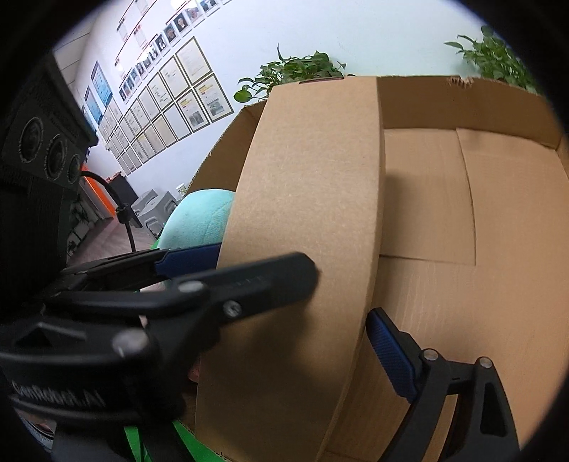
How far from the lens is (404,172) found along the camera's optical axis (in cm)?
20.2

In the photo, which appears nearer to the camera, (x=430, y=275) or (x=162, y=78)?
(x=430, y=275)

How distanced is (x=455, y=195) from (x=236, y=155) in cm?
26.9

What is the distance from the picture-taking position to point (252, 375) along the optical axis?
0.103m

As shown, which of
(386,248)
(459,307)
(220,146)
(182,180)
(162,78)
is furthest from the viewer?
(182,180)

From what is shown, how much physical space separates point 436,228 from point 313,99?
0.151 metres

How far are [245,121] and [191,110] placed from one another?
1.502 m

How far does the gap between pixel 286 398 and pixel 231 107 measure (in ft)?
5.018

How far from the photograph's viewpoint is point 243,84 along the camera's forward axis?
103.6cm

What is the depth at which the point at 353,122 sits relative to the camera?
11.2 centimetres

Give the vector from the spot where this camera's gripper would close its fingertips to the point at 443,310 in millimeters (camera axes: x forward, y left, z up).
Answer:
(7, -125, -14)

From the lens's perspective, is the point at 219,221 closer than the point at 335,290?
No

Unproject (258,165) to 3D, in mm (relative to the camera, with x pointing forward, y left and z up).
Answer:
(131, 17, 51)

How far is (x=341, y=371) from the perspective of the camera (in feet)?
0.291

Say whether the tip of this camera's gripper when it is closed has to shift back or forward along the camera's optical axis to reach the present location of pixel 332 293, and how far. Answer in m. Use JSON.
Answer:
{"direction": "back", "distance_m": 0.031}

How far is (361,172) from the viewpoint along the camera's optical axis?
0.341 feet

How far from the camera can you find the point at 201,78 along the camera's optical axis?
3.503 ft

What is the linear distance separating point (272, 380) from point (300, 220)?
0.279ft

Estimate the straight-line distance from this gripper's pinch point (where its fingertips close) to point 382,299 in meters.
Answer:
0.085

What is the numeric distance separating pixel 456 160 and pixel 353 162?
0.177 metres

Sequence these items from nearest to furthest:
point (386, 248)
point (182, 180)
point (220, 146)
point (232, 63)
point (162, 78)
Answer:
point (386, 248) → point (220, 146) → point (232, 63) → point (162, 78) → point (182, 180)

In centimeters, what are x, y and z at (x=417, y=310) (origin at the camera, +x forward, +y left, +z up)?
(14.7, -10.5, -5.0)

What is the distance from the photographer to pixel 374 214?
3.85 inches

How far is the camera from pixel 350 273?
9.7 centimetres

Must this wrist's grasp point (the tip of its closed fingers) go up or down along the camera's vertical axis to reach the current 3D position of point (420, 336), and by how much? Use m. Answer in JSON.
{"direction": "down", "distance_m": 0.032}

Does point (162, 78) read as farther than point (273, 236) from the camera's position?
Yes

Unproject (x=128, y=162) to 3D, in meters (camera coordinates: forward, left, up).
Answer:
(2.340, 2.215, 1.188)
